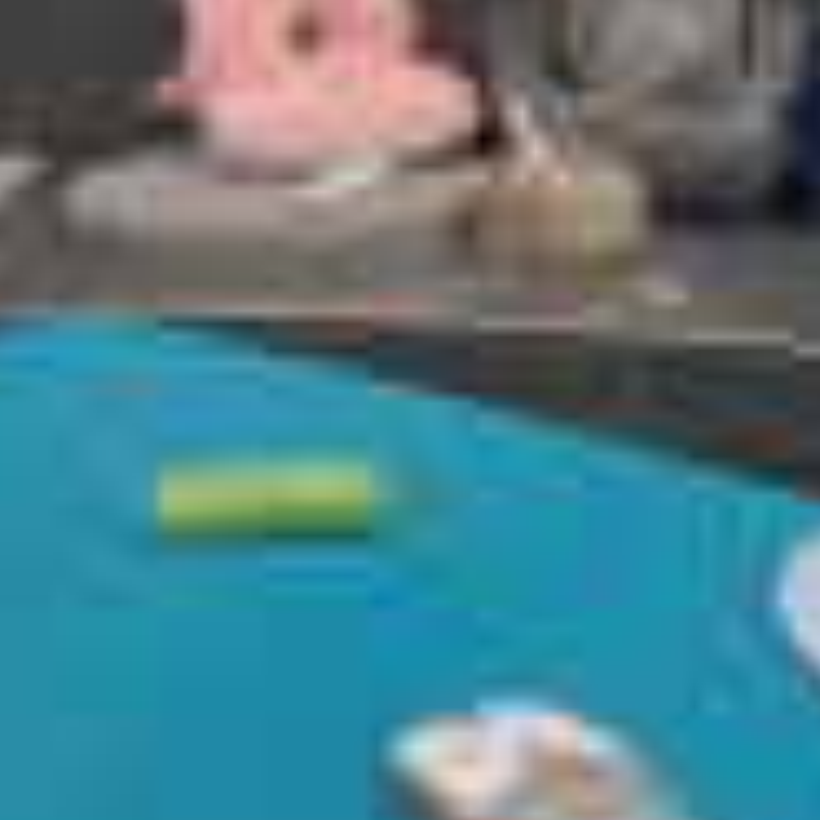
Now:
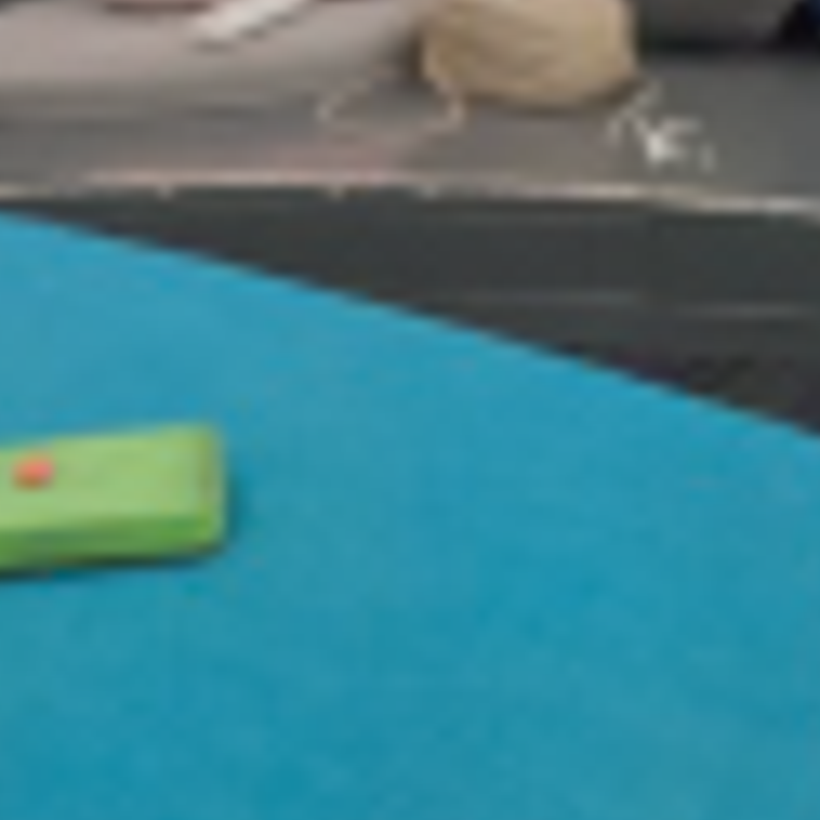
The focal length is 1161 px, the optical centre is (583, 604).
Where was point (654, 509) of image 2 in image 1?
[650, 517]
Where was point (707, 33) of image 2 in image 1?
[706, 203]
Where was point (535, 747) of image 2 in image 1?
[579, 622]
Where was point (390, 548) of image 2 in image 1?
[489, 532]
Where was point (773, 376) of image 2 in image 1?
[748, 468]
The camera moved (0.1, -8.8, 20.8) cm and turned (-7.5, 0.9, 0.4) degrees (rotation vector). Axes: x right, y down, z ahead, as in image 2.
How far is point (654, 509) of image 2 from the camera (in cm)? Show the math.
Same point in image 1: (650, 517)
Lens distortion: small
Corrected for the turn = (650, 517) rotated by (7.5, -0.9, -0.4) degrees = (632, 361)
Disparity in y = 361 - 509 = -148 px
Pixels from centre = 361 - 604 = -243 px
Depth = (focal length · move down - pixels from centre · move ahead) / disparity = (1161 · (-8.8) - (-243) · 20.8) / (-148) = (-10216.8 - (-5054.4)) / (-148) = -5162.4 / (-148) = 34.9 cm
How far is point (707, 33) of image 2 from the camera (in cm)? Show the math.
Same point in image 1: (706, 203)
Lens distortion: too large to triangulate
Estimated depth ≈ 89.9 cm
